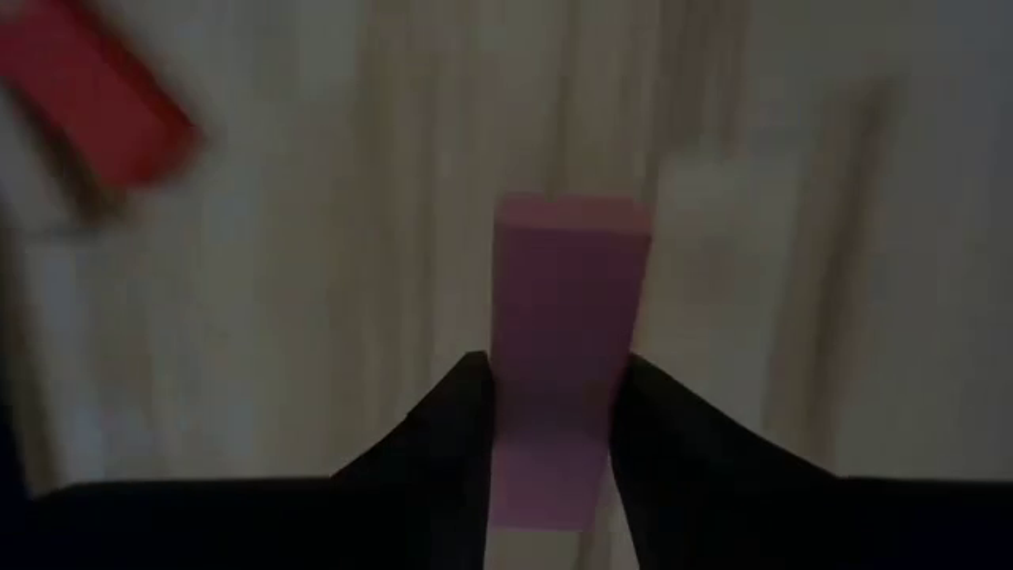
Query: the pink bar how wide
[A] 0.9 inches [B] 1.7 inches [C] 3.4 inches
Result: [A] 0.9 inches
